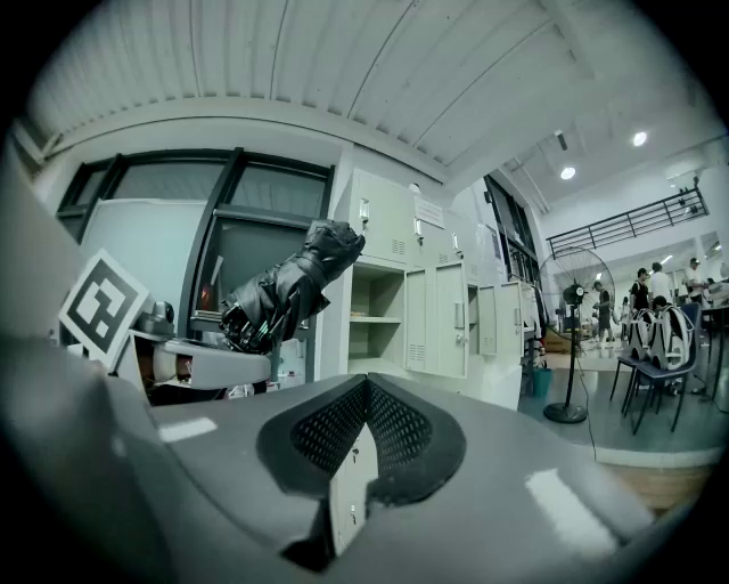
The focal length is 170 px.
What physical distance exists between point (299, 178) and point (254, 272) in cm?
101.5

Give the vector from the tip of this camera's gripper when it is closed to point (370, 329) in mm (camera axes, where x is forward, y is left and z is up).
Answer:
(917, -30, -185)

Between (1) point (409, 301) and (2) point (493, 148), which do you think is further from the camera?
(2) point (493, 148)

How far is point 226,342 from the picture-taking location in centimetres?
14.1

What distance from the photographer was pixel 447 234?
35.59 inches

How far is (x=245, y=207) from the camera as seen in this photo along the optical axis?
3.782 ft

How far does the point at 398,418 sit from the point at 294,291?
147 millimetres

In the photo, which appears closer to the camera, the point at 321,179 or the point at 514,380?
the point at 514,380

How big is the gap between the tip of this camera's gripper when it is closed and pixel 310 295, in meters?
0.109

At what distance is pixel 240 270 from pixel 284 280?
138.1 centimetres

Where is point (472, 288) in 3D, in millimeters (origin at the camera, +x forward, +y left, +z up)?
(1008, -676, 11)

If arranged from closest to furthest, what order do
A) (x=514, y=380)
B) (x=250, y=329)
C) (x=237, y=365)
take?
(x=237, y=365), (x=250, y=329), (x=514, y=380)

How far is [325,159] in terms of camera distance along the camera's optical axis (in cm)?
139.0

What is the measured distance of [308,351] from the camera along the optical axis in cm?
124.7

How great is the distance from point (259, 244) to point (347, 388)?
151.2 cm

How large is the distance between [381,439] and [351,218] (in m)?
0.703

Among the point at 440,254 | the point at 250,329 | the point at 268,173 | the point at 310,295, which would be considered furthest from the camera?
the point at 268,173

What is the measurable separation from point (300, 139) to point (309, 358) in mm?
1840

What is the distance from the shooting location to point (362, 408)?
9.6 cm

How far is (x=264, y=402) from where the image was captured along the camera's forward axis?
63 millimetres

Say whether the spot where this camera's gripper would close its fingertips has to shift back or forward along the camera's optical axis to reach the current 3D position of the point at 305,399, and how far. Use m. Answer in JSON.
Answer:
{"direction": "back", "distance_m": 0.036}

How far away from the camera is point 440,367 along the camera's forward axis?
22.41 inches

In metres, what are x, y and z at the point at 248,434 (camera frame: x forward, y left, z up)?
(0.041, 0.040, -0.049)

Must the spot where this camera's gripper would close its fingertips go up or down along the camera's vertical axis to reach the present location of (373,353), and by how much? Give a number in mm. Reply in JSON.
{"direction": "down", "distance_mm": 317}

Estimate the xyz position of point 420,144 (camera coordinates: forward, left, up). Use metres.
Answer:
(1.408, -0.549, 1.484)

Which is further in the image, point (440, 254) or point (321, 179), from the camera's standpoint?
point (321, 179)

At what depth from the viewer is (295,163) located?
1.399 m
